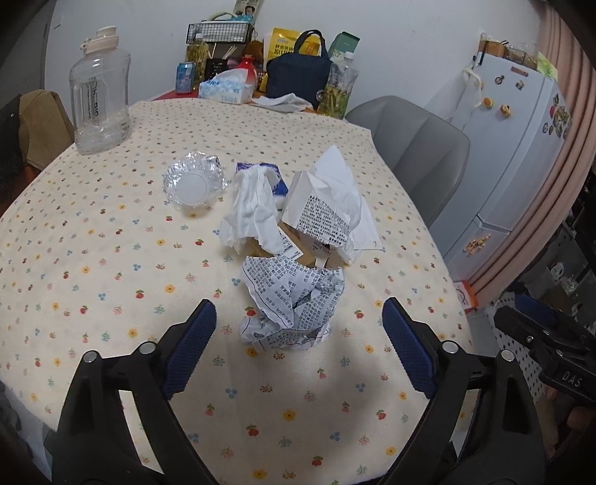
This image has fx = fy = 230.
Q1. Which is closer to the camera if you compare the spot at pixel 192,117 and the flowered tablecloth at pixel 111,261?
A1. flowered tablecloth at pixel 111,261

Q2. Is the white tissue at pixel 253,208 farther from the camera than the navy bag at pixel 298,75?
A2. no

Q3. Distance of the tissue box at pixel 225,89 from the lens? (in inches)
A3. 19.4

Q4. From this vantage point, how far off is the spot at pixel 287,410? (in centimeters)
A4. 11.6

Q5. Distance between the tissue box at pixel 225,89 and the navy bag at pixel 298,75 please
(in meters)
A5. 0.250

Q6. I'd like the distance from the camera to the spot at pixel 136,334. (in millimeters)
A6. 121

